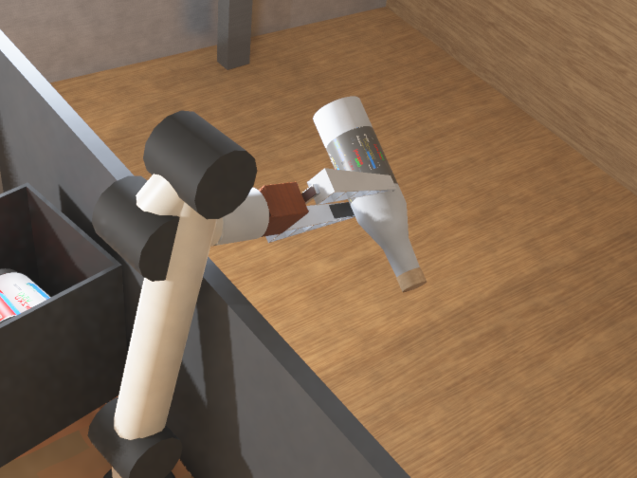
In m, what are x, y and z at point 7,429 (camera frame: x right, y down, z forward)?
(-0.364, 0.222, 1.104)

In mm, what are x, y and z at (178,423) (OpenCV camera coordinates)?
(-169, 223, 1149)

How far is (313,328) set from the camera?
97.20 inches

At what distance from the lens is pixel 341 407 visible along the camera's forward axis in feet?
2.714

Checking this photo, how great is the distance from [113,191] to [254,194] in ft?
0.486

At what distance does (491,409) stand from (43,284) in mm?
1344

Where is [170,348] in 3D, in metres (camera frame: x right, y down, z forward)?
(-0.146, 0.108, 0.935)

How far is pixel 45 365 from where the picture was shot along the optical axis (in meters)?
1.095

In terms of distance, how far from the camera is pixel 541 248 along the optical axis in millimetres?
2801

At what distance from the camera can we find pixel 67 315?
1.076m

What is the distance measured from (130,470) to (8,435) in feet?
0.705

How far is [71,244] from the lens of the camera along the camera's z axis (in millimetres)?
1165

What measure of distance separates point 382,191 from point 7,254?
510 mm

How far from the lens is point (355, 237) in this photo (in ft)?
9.059

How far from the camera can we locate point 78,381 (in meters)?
1.155

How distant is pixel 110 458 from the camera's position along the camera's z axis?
1.004m
